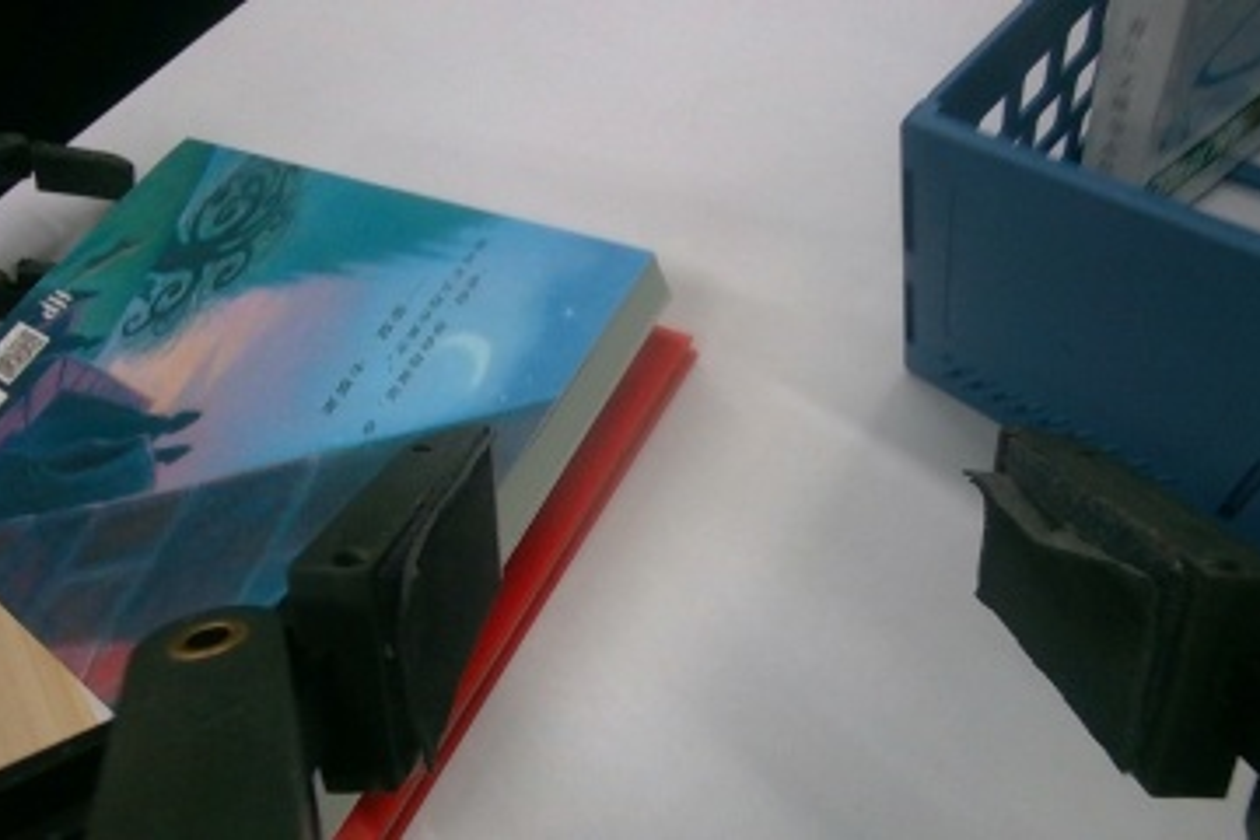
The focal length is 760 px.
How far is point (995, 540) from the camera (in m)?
0.091
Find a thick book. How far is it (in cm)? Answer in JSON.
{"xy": [292, 316], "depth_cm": 23.8}
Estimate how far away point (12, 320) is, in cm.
28.5
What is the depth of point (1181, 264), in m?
0.126
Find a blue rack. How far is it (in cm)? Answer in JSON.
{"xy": [1139, 327], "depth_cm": 14.3}
